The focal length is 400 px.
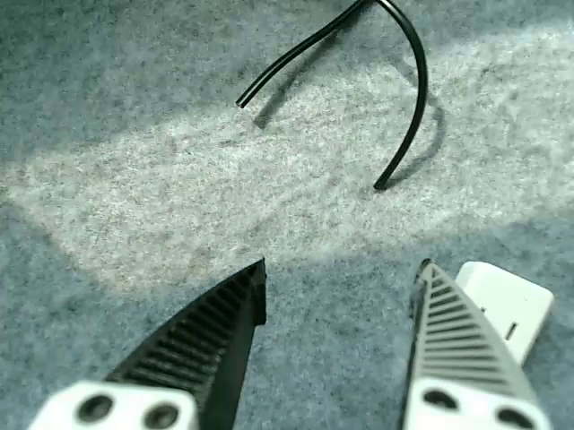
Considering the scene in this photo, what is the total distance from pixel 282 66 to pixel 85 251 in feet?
0.392

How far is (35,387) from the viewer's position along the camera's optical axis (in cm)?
17.6

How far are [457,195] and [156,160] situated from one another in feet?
0.436

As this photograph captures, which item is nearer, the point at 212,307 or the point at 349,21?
the point at 212,307

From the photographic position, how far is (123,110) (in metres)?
0.190

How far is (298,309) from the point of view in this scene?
0.167 metres

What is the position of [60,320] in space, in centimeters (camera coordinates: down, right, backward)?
(4.6, -10.0, -17.9)

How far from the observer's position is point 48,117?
0.636 feet

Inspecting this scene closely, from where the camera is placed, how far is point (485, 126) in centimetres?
17.4

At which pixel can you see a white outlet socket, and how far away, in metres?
(503, 305), 0.149 metres

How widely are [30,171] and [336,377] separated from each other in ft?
0.548

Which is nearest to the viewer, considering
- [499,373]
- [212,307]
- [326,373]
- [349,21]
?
[499,373]

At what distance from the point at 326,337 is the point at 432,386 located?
3.57 inches

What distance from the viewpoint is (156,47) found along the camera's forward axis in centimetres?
19.3

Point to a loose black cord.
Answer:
(419,99)

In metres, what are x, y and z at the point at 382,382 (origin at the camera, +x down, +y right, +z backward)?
(0.066, 0.038, -0.161)

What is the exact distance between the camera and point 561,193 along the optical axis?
6.62 inches

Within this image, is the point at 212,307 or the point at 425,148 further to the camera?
the point at 425,148

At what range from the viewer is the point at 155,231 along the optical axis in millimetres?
178
